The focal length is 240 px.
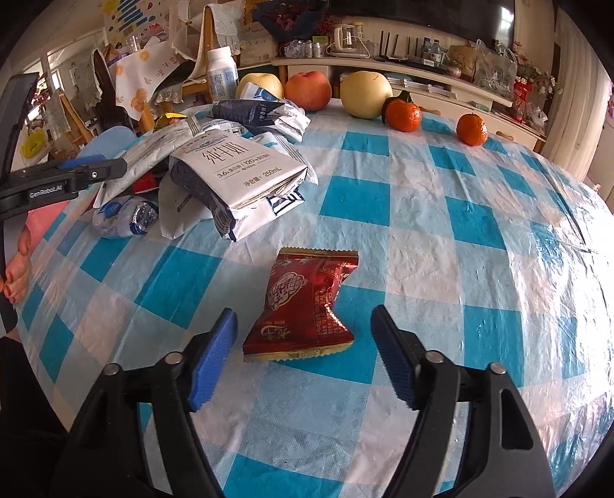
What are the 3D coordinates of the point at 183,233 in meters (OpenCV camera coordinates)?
(-0.095, -0.013, 0.169)

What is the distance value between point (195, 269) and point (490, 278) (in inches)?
8.46

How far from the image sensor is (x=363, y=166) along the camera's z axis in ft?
0.724

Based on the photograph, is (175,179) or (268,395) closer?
(268,395)

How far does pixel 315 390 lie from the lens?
0.338 ft

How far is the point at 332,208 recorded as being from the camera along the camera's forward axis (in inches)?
7.21

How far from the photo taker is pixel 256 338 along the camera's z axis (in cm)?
9.9

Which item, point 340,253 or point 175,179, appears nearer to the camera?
point 340,253

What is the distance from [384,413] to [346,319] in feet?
0.189

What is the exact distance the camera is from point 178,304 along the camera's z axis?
0.137 meters

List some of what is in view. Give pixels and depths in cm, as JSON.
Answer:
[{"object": "pear", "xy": [367, 94], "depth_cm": 26.7}, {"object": "red wrapper", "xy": [303, 307], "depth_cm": 10.4}]

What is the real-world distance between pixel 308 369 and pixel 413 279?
3.35 inches

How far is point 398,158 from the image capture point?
23.0 centimetres

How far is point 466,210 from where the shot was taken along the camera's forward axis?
176 millimetres

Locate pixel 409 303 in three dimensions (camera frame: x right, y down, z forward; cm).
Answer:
(6.4, 3.2, 12.9)

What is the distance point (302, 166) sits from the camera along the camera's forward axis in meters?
0.131

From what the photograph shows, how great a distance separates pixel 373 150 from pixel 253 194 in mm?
183

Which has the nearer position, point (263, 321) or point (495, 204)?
point (263, 321)
